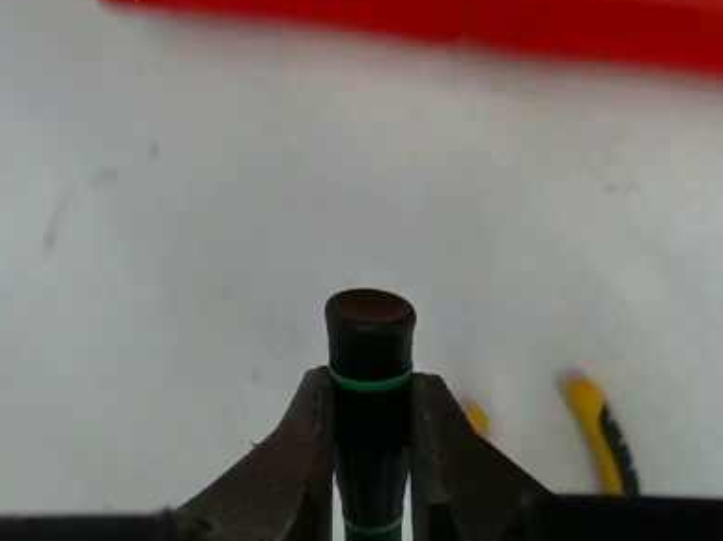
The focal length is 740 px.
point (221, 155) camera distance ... 27.7 cm
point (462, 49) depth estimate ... 25.8 cm
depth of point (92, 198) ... 28.9 cm
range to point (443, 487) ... 8.5 cm
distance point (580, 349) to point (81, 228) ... 19.5 cm
